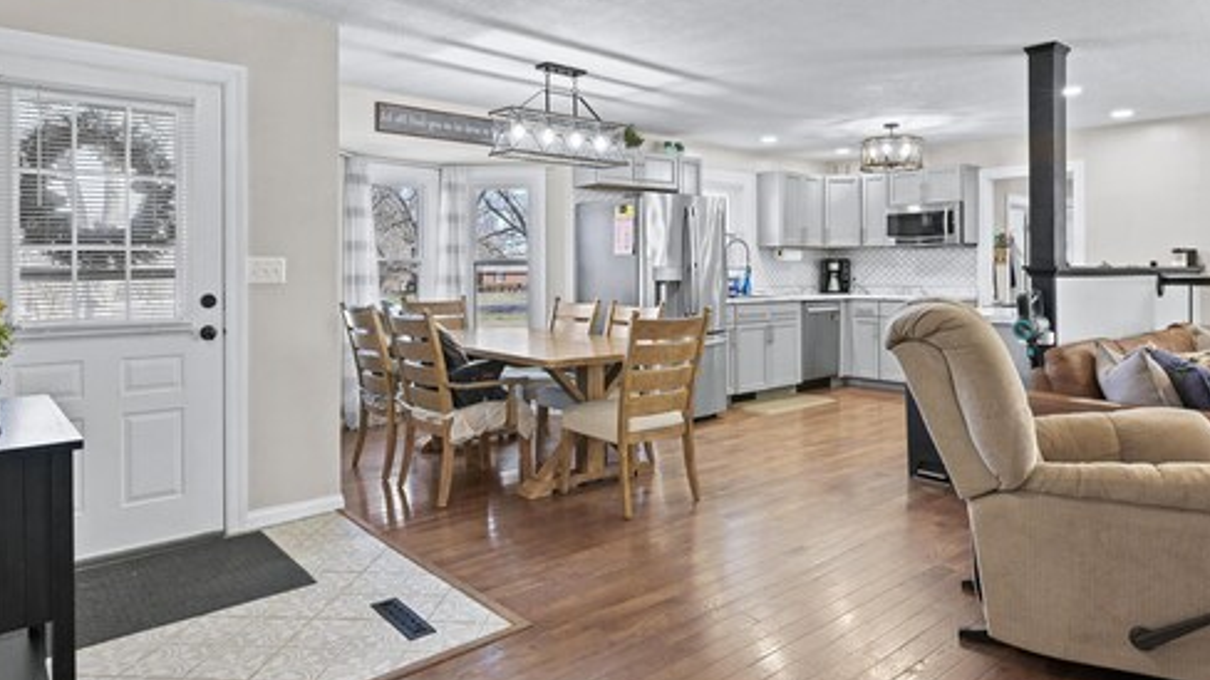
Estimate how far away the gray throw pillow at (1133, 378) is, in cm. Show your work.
Endpoints: (1098, 384), (1174, 384)
True size ≈ 32.2 cm
Apparent size = 1174 - 1098 = 76 px
Focal length ≈ 780 px
Depth = focal length × true size / apparent size = 780 × 32.2 / 76 = 330.5 cm
